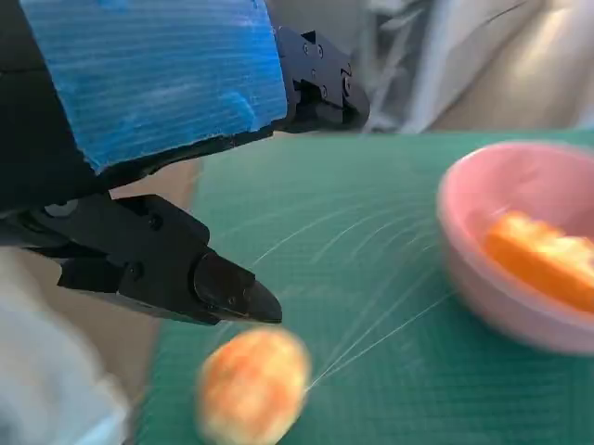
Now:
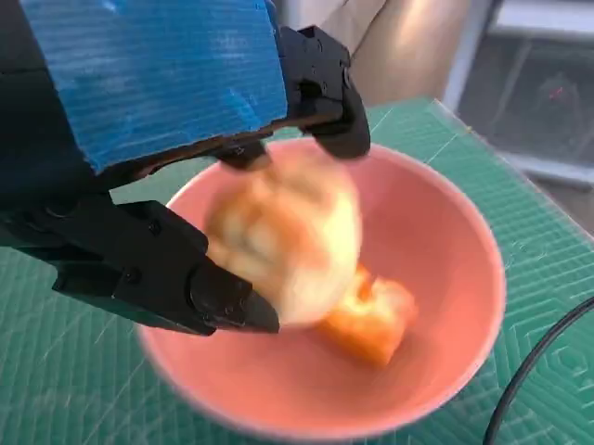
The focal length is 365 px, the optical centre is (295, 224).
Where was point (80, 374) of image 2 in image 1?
[335, 279]
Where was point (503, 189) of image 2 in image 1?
out of view
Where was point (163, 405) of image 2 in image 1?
[402, 313]
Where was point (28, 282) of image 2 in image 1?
[281, 208]
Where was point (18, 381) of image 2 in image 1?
[293, 273]
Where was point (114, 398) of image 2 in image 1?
[364, 300]
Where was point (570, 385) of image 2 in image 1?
out of view
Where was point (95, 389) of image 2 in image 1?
[349, 292]
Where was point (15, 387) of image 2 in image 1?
[292, 276]
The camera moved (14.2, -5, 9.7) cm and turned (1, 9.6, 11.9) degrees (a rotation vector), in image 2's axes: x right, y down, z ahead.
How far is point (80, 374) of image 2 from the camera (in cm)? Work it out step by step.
Same point in image 1: (335, 279)
Lens distortion: small
Corrected for the turn = (335, 279) rotated by (-1, -9.6, -11.9) degrees = (285, 282)
Disparity in x = 285 - 80 = 205 px
Pixels from centre = 285 - 295 = -10 px
Depth = (focal length × move right - pixels from centre × move ahead) / disparity = (365 × 14.2 - (-10) × 9.7) / 205 = (5183 - (-97)) / 205 = 5280 / 205 = 25.8 cm
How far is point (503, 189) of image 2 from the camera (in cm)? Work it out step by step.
Same point in image 1: out of view, so can't triangulate
Estimated depth ≈ 38.4 cm
